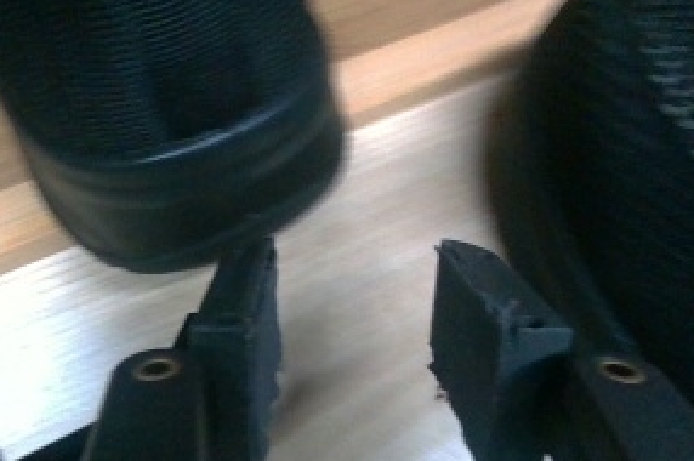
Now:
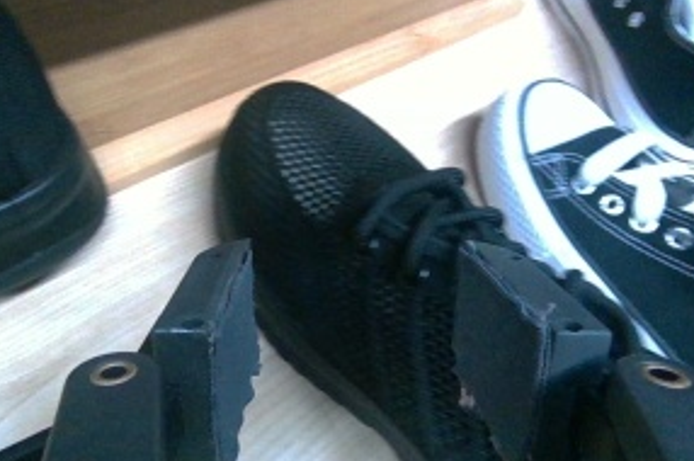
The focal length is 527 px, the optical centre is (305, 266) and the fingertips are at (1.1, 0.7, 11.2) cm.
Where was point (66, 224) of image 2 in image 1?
[298, 173]
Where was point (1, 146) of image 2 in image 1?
[229, 38]
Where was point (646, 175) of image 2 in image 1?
out of view
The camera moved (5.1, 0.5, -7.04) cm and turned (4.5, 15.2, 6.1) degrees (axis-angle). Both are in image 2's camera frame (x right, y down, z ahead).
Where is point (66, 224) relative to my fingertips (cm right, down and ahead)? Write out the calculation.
In image 1: (298, 173)
Lens distortion: small
Without the rotation = (298, 173) rotated by (-4.5, -15.2, -6.1) degrees = (147, 221)
Disparity in x = 147 - 66 = 81 px
Pixels from centre = 147 - 305 = -158 px
Depth = (focal length * move right - pixels from centre * move ahead) / disparity = (527 * 5.1 - (-158) * (-7.04)) / 81 = (2687.7 - 1112.32) / 81 = 1575.38 / 81 = 19.4 cm
Right of the camera = (x - centre x) * depth / focal length = (66 - 305) * 19.4 / 527 = -8.8 cm
Down from the camera = (y - centre y) * depth / focal length = (224 - 266) * 19.4 / 527 = -1.5 cm
From the fingertips = (right, down, depth) - fingertips = (-8.8, -1.5, 19.4) - (1.1, 0.7, 11.2) = (-9.9, -2.2, 8.2) cm
Is that point where the fingertips would close? no
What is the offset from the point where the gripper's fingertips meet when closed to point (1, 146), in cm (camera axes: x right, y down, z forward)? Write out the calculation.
In image 1: (229, 38)
Lens distortion: small
Without the rotation = (229, 38) rotated by (-4.5, -15.2, -6.1) degrees = (58, 87)
Disparity in y = 87 - 146 = -59 px
Pixels from centre = 87 - 266 = -179 px
Depth = (focal length * move down - pixels from centre * move ahead) / disparity = (527 * 0.5 - (-179) * (-7.04)) / (-59) = (263.5 - 1260.16) / (-59) = -996.66 / (-59) = 16.9 cm
Right of the camera ~ -9.9 cm
Down from the camera ~ -3.9 cm
From the fingertips = (right, down, depth) - fingertips = (-9.9, -3.9, 16.9) - (1.1, 0.7, 11.2) = (-11.0, -4.6, 5.7) cm
Is that point where the fingertips would close? no
